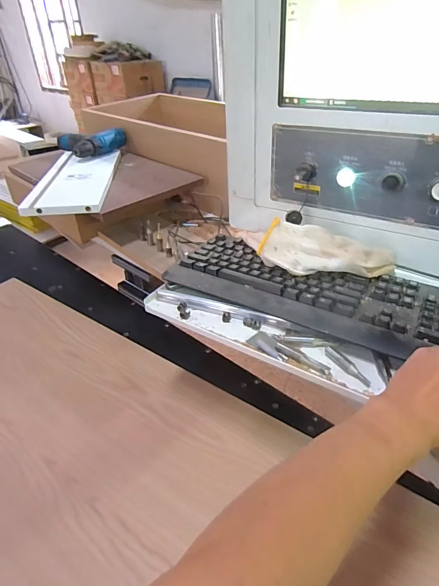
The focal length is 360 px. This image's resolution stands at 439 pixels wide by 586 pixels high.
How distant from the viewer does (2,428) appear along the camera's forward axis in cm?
61.8

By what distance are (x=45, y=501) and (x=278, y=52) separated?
702 mm

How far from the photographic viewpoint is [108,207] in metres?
0.757

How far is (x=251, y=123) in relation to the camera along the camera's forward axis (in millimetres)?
568

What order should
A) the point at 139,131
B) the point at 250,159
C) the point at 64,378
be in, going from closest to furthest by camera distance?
the point at 250,159
the point at 64,378
the point at 139,131

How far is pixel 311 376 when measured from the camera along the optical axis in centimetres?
43.4

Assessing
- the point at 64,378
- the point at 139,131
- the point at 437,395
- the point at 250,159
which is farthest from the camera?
the point at 139,131

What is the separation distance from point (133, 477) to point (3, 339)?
433 millimetres

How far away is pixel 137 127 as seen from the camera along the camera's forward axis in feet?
3.346

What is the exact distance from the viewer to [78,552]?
48.0 centimetres

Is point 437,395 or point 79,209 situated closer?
point 437,395

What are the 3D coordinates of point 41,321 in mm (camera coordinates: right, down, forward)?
(-392, 58, 832)

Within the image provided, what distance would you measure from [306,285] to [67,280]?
0.723m

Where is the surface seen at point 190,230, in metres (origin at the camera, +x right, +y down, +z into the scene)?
(-0.068, -0.156, 0.885)

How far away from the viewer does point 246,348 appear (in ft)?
1.543

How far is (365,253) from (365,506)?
0.344 meters

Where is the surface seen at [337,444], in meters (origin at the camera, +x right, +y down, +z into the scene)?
(0.091, 0.115, 0.286)

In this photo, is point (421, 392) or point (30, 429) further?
point (30, 429)

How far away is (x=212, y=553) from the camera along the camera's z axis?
21.0cm

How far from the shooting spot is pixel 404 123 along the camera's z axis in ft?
1.504

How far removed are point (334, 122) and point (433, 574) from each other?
587mm

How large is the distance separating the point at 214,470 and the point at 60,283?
2.219 ft

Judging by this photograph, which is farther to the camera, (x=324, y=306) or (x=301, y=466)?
(x=324, y=306)
